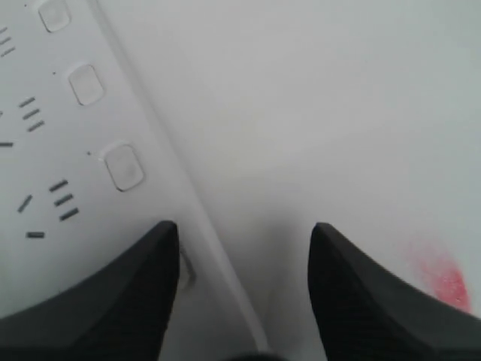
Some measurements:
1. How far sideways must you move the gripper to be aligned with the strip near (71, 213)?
left: 6.2 centimetres
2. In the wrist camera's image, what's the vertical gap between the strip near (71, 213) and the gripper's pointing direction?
up: 1.0 centimetres
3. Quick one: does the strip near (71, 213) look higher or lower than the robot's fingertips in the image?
higher
